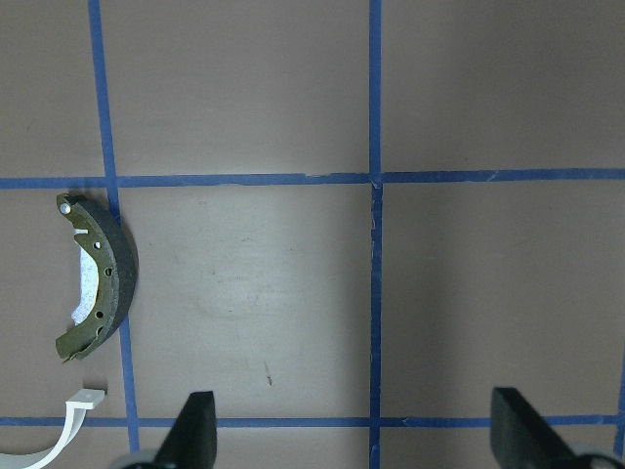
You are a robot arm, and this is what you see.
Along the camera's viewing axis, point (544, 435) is 11 centimetres out.
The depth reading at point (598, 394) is 44 centimetres.
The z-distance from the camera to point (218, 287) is 43 centimetres.
